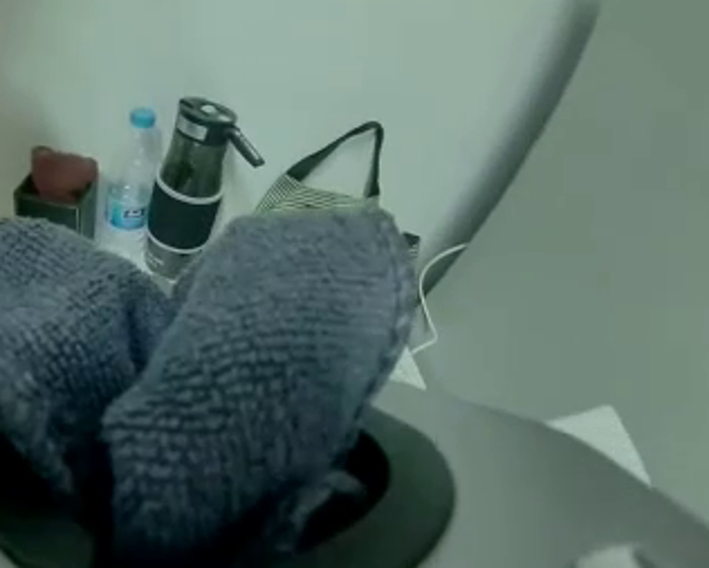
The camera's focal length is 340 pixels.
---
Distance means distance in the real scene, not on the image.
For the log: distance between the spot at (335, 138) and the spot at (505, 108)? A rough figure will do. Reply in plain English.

The spot at (335, 138) and the spot at (505, 108) are 29 cm apart.

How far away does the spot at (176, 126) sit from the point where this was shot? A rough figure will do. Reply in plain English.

In camera coordinates, the spot at (176, 126) has a depth of 30 cm.

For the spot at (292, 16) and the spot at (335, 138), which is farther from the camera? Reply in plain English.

Between the spot at (292, 16) and the spot at (335, 138), the object deeper in the scene is the spot at (335, 138).

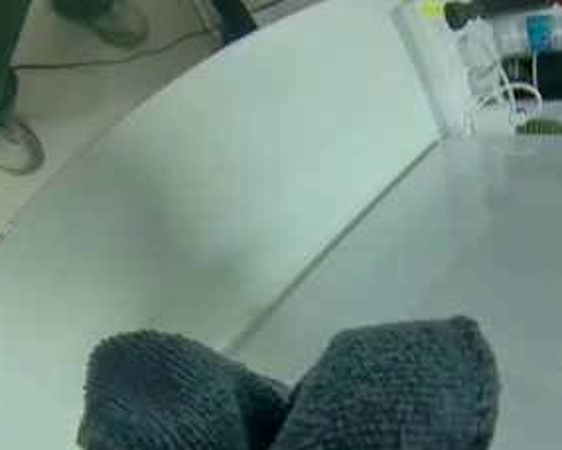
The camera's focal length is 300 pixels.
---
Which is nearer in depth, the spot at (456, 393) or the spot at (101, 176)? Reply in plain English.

Of the spot at (456, 393) and the spot at (101, 176), the camera is closer to the spot at (456, 393).

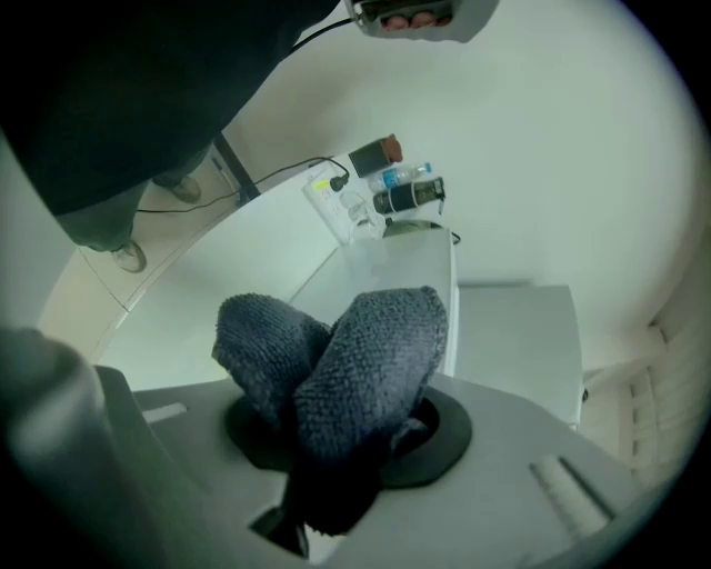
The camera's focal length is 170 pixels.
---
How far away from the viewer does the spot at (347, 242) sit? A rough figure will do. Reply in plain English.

In camera coordinates, the spot at (347, 242) has a depth of 43 cm.

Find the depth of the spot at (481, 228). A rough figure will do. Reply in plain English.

The estimated depth of the spot at (481, 228) from the camera is 55 cm.

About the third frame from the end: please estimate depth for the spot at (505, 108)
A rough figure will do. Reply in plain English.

The distance from the camera to the spot at (505, 108) is 51 cm.

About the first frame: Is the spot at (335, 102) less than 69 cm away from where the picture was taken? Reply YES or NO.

YES

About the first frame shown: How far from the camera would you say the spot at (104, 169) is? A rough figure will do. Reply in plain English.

The spot at (104, 169) sits 34 cm from the camera.

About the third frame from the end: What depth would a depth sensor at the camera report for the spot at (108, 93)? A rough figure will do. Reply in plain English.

Along the camera's viewing axis, the spot at (108, 93) is 28 cm out.

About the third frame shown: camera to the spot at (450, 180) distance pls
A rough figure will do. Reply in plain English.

Along the camera's viewing axis, the spot at (450, 180) is 49 cm out.

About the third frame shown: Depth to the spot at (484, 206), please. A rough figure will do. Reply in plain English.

Seen from the camera, the spot at (484, 206) lies at a depth of 49 cm.

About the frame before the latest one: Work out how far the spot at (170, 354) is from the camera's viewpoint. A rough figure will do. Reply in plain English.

Relative to the camera, the spot at (170, 354) sits at a depth of 6 cm.

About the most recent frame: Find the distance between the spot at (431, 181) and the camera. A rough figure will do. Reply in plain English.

The camera sees the spot at (431, 181) at a depth of 47 cm.

